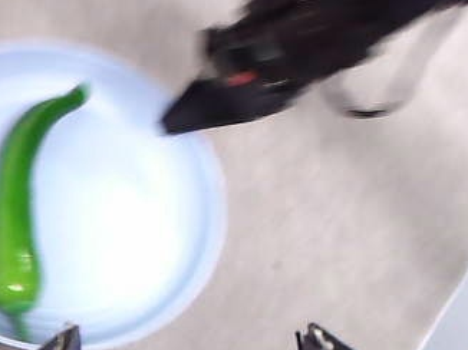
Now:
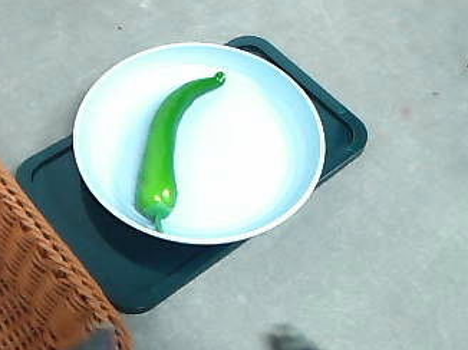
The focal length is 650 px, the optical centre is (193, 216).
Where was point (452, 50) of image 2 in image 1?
hidden
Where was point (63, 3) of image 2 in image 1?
out of view
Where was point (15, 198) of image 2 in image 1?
out of view
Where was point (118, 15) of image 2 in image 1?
out of view
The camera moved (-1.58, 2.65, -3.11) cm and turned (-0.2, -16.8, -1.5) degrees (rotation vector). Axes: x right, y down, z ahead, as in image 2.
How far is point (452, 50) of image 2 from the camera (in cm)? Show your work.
Same point in image 1: hidden, so can't triangulate
Depth by eye ≈ 62.7 cm
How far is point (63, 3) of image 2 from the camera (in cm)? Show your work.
Same point in image 1: out of view, so can't triangulate
Depth by eye ≈ 64.1 cm
